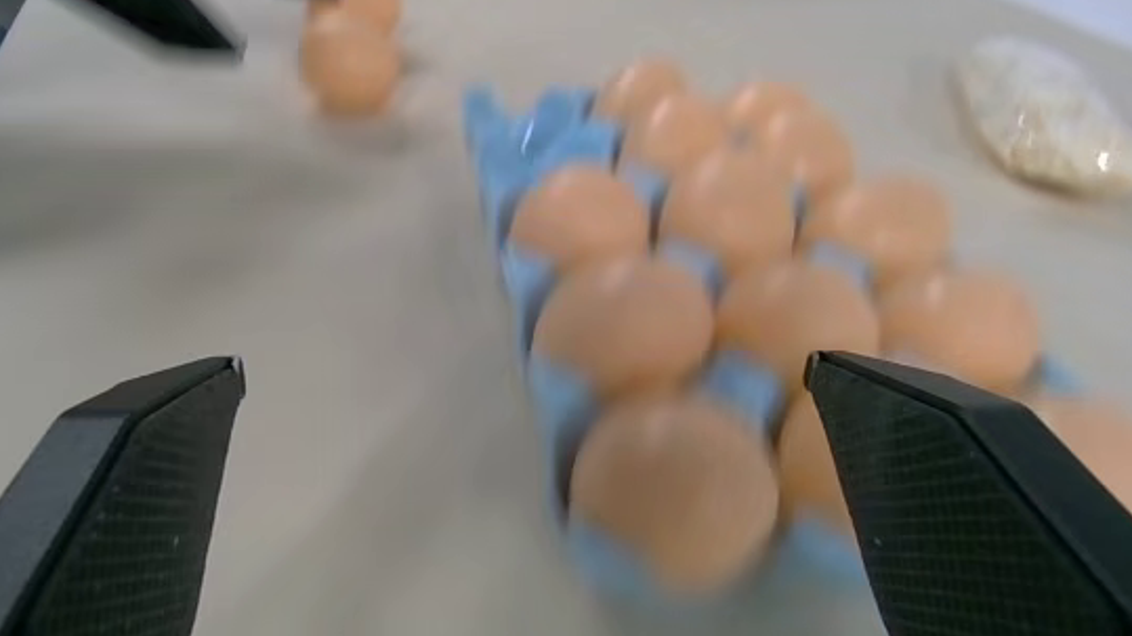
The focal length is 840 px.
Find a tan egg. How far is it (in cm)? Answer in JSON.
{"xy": [675, 475], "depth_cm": 16.1}
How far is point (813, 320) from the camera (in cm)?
20.1
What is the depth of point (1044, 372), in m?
0.210
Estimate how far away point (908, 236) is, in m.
0.253
